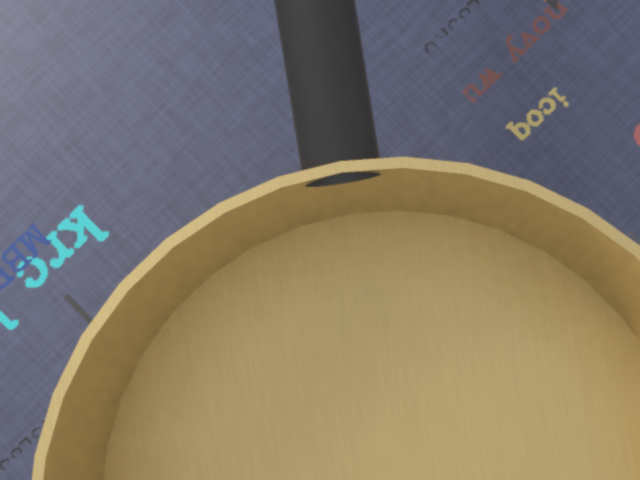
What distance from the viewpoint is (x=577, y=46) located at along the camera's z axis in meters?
0.707

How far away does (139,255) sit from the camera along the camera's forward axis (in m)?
0.706

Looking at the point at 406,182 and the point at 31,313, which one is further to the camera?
the point at 31,313

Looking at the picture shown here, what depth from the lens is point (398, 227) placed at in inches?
27.57

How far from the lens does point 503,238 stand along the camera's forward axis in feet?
2.294

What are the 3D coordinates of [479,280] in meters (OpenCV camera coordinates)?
(0.051, 0.013, 0.699)

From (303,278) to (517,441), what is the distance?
0.282 ft

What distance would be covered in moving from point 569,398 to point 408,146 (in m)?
0.096

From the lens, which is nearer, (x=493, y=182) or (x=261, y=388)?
(x=493, y=182)

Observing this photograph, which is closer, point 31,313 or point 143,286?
point 143,286

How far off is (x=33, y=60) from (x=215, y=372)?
118 millimetres

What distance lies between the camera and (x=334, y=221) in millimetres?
701

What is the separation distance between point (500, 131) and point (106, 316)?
17.4cm

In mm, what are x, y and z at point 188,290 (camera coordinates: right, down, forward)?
(-42, 16, 687)

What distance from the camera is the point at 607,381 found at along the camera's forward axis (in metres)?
0.695

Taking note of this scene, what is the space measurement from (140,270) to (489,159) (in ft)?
0.520

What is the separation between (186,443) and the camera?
27.46 inches

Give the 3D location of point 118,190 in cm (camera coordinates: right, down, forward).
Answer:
(-6.6, -1.6, 70.8)

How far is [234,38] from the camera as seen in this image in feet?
2.329

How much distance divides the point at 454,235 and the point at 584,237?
0.292 feet

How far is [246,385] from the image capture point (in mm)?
698
